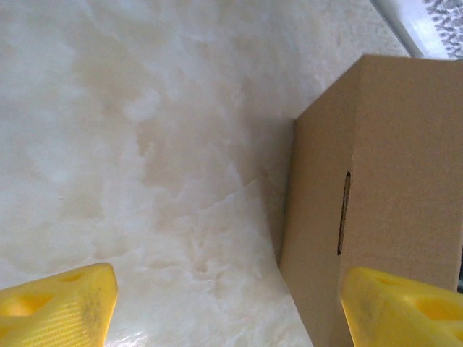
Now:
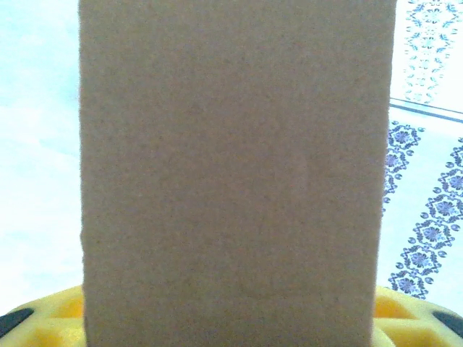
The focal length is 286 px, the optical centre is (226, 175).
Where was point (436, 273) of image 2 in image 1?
out of view
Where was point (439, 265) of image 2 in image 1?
out of view
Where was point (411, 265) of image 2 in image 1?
out of view
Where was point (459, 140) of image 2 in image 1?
out of view
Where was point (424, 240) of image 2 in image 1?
out of view
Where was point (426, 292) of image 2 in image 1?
out of view
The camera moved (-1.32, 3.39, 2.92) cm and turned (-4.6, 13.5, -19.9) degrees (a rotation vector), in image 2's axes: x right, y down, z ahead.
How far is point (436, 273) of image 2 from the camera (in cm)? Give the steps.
Match in image 1: out of view, so can't triangulate
Estimated depth ~ 56.4 cm
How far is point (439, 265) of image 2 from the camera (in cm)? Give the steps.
Match in image 1: out of view, so can't triangulate
Estimated depth ~ 56.6 cm
